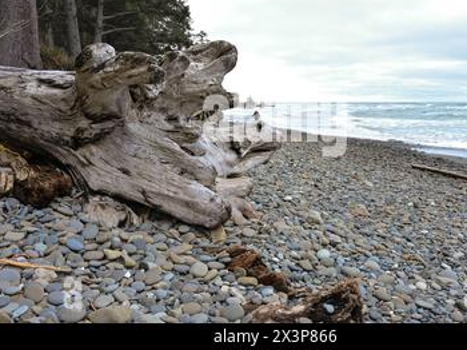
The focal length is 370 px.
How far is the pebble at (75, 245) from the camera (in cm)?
265.8
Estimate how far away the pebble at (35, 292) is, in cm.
215.2
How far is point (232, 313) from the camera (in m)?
2.31
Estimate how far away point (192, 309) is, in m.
2.30
